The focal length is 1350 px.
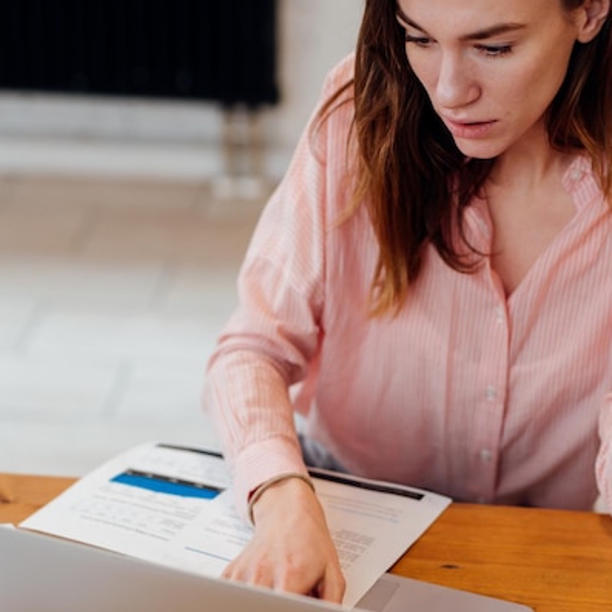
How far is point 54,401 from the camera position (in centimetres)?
285

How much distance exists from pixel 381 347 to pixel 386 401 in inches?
2.7

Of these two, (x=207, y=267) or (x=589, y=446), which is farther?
(x=207, y=267)

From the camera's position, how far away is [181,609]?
0.88m

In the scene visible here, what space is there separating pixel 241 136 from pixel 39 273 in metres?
0.83

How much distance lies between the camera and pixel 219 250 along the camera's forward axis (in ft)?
11.5

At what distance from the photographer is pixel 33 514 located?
121 cm

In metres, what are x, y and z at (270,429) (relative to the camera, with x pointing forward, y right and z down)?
(1.26, -0.03, 0.11)

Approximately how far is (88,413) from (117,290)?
55 cm

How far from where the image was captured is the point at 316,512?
3.76 feet

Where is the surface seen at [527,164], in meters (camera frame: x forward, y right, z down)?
(1.40, 0.23, -0.15)

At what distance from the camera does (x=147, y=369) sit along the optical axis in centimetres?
297

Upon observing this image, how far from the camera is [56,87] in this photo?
12.5ft

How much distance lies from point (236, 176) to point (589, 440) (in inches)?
100

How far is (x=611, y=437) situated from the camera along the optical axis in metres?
1.31

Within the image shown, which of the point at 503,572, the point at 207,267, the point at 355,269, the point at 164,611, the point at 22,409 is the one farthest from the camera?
the point at 207,267

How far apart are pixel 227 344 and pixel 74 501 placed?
0.25 m

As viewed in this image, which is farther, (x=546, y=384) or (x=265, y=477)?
(x=546, y=384)

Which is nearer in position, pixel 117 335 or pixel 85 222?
pixel 117 335

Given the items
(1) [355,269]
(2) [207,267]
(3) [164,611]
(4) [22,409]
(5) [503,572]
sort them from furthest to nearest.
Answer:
1. (2) [207,267]
2. (4) [22,409]
3. (1) [355,269]
4. (5) [503,572]
5. (3) [164,611]

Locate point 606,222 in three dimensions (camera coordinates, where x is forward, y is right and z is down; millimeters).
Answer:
(1368, 304, -84)

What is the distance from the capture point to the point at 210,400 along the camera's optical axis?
136cm

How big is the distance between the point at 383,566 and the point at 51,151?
3.02 metres
